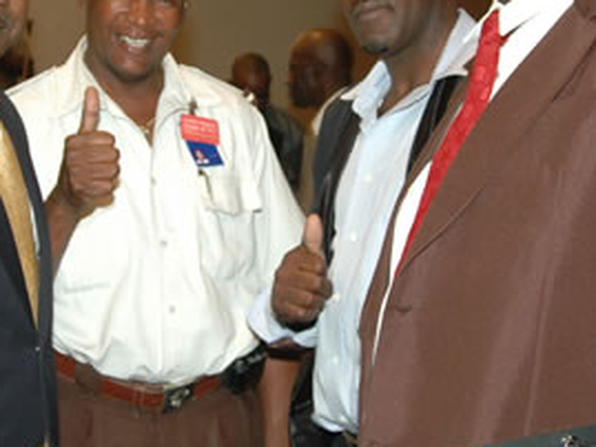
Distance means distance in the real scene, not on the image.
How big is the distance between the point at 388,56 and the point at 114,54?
0.61 m

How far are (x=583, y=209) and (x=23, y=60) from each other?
4.97 m

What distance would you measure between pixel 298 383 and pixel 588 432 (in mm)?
1265

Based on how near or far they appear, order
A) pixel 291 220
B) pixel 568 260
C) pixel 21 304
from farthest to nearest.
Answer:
pixel 291 220, pixel 21 304, pixel 568 260

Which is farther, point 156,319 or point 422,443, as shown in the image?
point 156,319

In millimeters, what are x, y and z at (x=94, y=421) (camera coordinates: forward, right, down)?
(2379, -427, 413)

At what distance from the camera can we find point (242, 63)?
7.35 m

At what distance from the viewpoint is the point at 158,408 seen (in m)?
2.40

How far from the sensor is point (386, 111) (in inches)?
91.4

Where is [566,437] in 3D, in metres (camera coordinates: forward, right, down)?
(1.21, 0.28, 0.22)

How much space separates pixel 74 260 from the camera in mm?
2384

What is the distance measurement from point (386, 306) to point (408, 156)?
0.76 m

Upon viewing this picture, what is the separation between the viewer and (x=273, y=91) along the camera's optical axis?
9666 mm

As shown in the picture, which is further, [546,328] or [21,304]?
[21,304]

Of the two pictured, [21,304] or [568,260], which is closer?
[568,260]

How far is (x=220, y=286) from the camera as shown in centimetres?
249

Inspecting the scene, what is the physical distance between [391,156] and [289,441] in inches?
28.2

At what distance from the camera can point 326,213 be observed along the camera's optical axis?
7.85 ft

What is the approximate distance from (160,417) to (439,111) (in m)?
0.89

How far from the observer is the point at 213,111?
103 inches

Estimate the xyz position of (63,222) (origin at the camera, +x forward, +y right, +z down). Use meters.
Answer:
(2.20, -0.46, 0.00)

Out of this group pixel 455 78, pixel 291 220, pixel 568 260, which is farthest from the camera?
pixel 291 220

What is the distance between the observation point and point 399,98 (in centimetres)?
236
